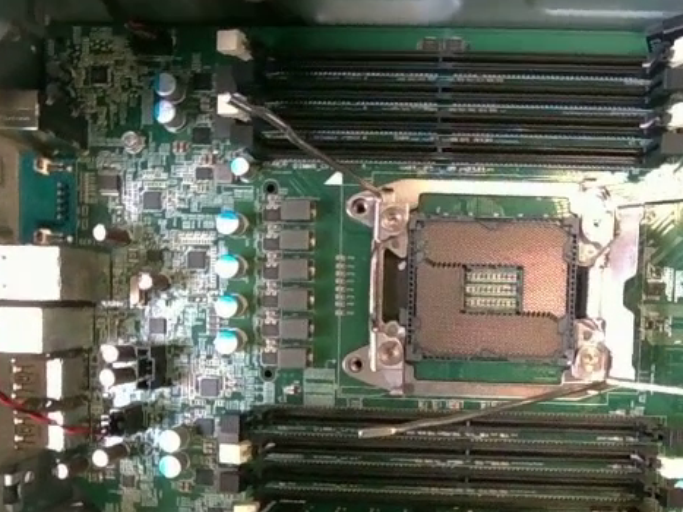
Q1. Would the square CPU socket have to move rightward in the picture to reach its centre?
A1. no

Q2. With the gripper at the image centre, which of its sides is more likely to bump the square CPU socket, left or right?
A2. right

